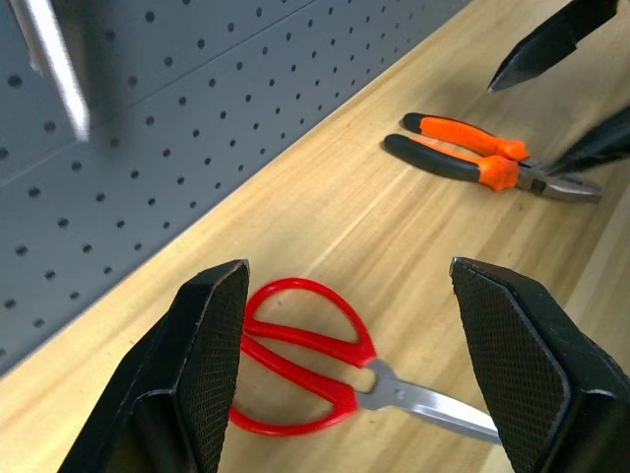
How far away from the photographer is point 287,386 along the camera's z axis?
212 millimetres

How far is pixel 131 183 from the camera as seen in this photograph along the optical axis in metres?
0.236

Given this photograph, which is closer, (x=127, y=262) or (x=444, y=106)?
(x=127, y=262)

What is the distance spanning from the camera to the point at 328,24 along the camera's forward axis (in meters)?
0.304

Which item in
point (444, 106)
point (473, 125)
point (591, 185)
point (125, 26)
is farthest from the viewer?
point (444, 106)

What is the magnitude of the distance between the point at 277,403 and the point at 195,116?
180mm

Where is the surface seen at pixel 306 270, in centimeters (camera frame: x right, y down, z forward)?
(-0.6, 2.1, 25.7)

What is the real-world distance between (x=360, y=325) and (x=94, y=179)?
6.78 inches

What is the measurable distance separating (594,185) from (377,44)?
0.742 ft

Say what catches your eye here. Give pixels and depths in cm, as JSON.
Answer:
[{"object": "scissors", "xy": [304, 355], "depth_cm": 22.3}]

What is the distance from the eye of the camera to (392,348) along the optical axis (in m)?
0.220

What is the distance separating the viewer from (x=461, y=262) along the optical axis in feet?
0.339

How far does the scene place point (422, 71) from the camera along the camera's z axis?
1.297ft

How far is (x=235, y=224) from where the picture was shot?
286 millimetres

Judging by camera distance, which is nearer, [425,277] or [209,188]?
[425,277]

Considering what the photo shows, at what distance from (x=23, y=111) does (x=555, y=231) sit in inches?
12.28

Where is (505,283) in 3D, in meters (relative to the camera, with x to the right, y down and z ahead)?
(0.040, 0.009, 0.081)

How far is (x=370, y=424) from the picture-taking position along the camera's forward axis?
0.197 metres
